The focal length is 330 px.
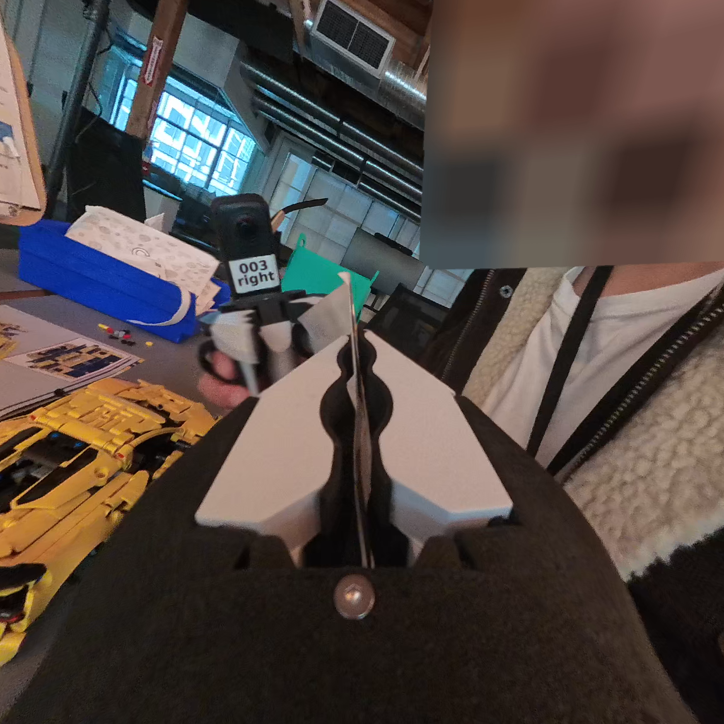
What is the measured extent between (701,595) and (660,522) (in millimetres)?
31

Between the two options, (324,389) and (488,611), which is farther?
(324,389)

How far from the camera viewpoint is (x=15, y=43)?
11.148 feet

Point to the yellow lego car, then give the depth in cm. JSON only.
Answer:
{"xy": [63, 462], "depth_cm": 21.7}

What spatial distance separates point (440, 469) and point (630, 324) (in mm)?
228

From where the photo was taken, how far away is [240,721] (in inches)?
1.52

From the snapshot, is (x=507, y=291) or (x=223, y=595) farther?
(x=507, y=291)

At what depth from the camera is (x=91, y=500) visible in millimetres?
216

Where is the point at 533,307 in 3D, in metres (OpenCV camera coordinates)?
(0.149, -0.047, 0.289)

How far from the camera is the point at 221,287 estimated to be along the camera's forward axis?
0.761 metres

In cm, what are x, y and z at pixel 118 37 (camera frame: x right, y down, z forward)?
(-330.2, -440.5, 456.3)

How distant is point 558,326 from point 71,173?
60.45 inches

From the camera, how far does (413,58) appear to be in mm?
3529

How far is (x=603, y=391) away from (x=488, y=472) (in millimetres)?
201

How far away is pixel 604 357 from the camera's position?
0.228 m

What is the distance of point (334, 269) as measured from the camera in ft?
4.999

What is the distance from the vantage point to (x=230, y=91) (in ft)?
16.191

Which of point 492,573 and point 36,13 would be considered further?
point 36,13
